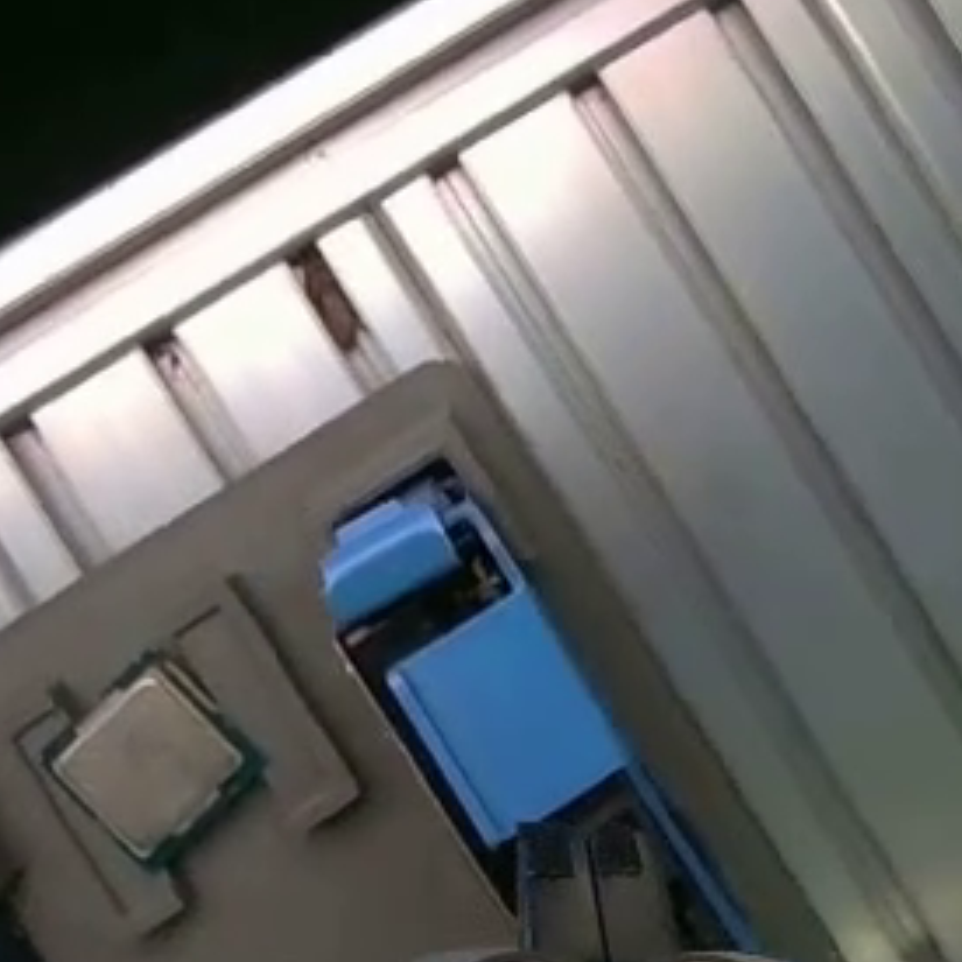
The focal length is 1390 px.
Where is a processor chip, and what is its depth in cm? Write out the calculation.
Location: (155, 764)
Opposite edges: (99, 706), (213, 820)
Apparent span = √((213 - 99)² + (820 - 706)²) = 161 px
Physical span ≈ 3.6 cm
Distance = focal length · physical span / apparent span = 1390 · 3.6 / 161 = 31.1 cm
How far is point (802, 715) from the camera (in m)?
0.34
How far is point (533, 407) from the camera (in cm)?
33.5
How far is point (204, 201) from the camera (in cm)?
33.5
